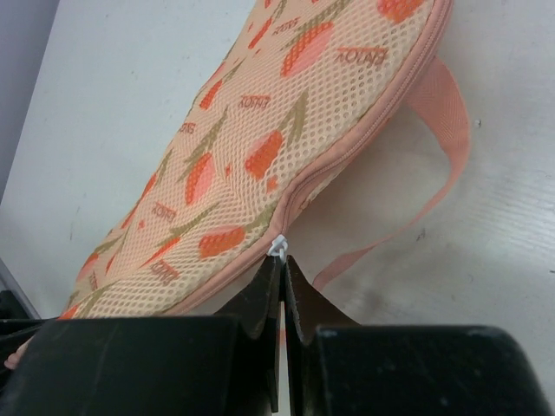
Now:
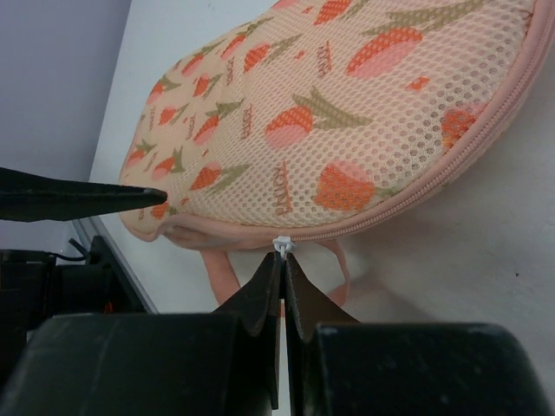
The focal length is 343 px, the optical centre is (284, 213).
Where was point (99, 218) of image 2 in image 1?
[8, 271]
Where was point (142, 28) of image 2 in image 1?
[60, 75]
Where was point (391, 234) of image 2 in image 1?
hidden
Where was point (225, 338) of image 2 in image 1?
on the gripper
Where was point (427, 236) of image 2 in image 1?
hidden
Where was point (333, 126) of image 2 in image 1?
moved
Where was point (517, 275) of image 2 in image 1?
hidden
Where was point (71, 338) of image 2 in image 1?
on the gripper
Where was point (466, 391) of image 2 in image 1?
on the gripper
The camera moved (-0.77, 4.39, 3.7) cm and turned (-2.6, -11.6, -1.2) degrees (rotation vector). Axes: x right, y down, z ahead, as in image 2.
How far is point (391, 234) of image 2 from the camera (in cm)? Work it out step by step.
In image 1: hidden, so can't triangulate
Depth ~ 18.4 cm
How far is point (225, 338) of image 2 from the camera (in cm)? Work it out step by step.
In image 1: it moves with the camera, so can't triangulate
Depth ~ 3.7 cm
